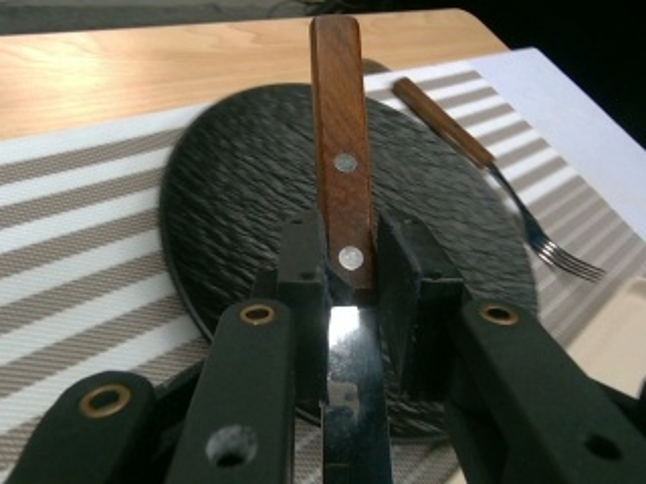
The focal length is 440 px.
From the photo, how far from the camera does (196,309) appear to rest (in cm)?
16.7

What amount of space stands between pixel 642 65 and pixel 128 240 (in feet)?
3.36

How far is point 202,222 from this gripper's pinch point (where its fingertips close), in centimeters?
10.4

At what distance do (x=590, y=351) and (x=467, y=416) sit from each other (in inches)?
9.69

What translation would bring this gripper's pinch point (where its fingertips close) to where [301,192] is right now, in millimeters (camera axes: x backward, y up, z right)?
(-128, 29, -17)

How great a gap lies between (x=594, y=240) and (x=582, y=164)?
9.4 centimetres

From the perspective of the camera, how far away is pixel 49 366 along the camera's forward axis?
0.521 feet

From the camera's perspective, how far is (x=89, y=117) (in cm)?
25.3

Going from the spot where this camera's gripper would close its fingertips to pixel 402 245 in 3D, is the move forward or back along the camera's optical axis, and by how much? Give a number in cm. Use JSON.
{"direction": "back", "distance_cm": 2.7}

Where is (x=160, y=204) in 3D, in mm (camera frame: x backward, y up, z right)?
(-186, 16, -70)

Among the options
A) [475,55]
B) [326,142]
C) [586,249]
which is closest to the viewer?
[326,142]

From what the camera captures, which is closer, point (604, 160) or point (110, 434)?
point (110, 434)

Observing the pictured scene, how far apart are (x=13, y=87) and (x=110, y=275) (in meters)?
0.15

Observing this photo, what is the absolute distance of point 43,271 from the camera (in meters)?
0.18

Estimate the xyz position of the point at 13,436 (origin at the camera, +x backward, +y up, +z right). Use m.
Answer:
(-0.144, -0.067, -0.106)

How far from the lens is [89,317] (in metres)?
0.17

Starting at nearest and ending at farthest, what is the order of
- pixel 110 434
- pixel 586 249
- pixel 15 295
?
pixel 110 434 → pixel 15 295 → pixel 586 249

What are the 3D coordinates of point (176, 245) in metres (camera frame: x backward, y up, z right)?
(-0.180, -0.001, -0.061)

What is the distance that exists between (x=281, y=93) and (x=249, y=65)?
95 millimetres

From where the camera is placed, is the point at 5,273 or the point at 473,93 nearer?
the point at 5,273

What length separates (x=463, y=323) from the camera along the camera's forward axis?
0.07m

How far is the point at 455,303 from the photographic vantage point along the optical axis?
7.6 cm

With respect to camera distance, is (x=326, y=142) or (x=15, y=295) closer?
(x=326, y=142)

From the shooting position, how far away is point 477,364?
0.07m

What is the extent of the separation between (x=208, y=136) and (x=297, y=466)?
0.16 meters

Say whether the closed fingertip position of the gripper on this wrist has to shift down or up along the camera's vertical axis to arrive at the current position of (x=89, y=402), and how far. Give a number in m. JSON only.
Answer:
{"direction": "down", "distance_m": 0.019}

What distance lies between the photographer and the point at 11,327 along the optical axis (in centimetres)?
16.0
